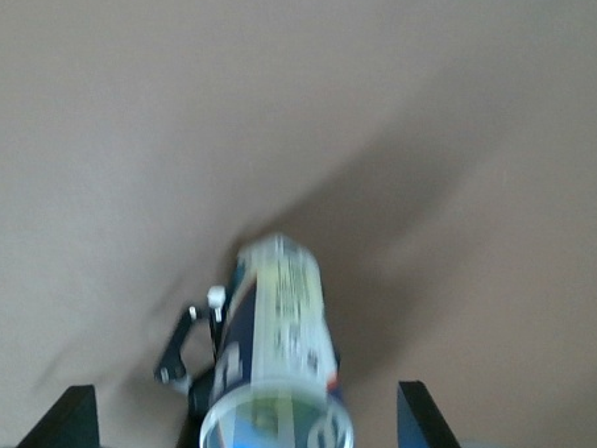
**Can you tell how far the spot at [5, 191] is from the camera?**
Around 40.5 centimetres.

**The spot at [108, 3] to the spot at [461, 340], how far?**
Looks like 40.1 centimetres.

**Give me the depth of the spot at [461, 340].**
46.5 centimetres.

**what is distance of the spot at [247, 124] to the camera**
It's about 38.9 centimetres away.

**Depth to the spot at [567, 277], please.**
Around 43.7 centimetres.

**At what distance from the camera does the spot at [183, 28] appear?**
It's 36.1 centimetres away.

